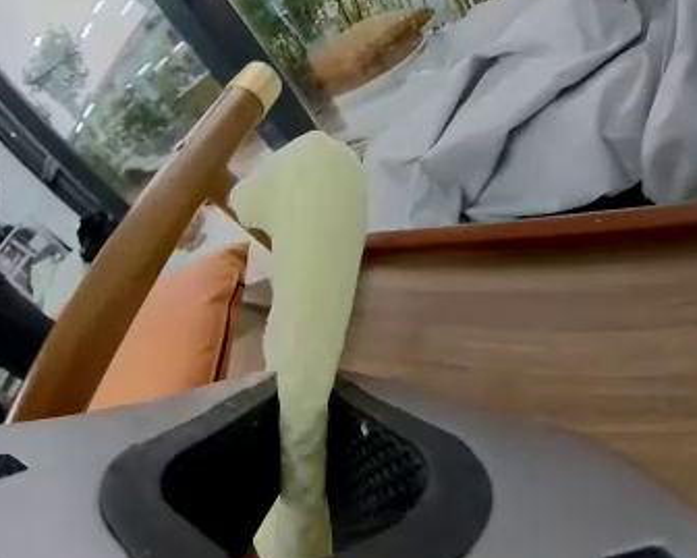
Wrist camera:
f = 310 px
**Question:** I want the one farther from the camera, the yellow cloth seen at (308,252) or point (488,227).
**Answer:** Point (488,227).

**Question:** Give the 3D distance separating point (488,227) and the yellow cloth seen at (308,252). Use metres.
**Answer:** About 0.127 metres.

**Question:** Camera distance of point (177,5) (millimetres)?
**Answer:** About 422 millimetres.

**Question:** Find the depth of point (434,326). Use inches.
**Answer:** About 7.0 inches.

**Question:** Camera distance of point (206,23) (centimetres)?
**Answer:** About 46.9 centimetres.

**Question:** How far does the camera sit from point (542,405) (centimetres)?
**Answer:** About 13.2 centimetres.

